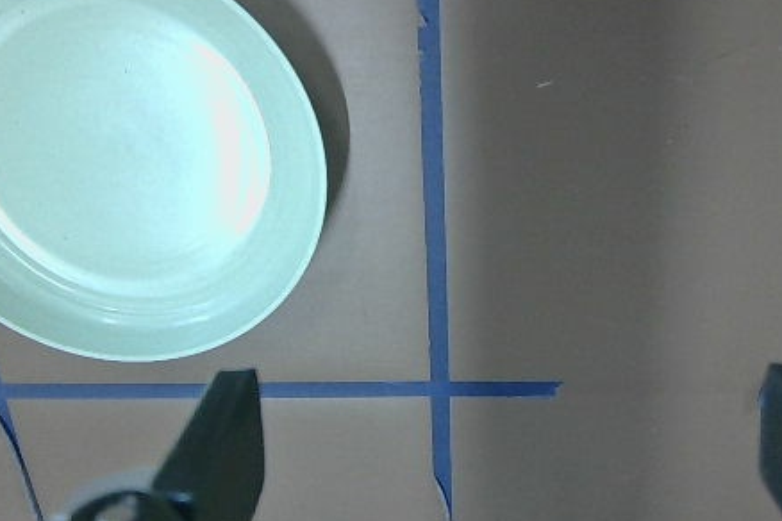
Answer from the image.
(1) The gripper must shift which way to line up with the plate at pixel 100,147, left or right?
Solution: Left, as far as I can tell.
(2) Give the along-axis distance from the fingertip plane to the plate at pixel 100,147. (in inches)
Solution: Looks like 8.8 inches.
